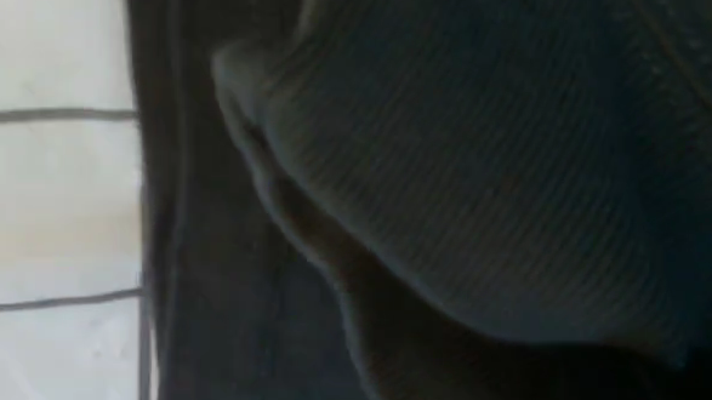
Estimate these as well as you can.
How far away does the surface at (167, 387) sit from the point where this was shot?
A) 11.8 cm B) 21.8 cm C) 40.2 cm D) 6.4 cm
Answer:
B
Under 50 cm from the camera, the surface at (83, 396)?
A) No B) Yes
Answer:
B
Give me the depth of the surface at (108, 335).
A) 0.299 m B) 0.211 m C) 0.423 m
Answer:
B
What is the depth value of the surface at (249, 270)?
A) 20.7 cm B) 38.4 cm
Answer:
A
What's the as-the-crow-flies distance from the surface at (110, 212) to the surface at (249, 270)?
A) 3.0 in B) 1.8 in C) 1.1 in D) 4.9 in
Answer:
C
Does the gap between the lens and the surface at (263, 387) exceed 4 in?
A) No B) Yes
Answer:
B
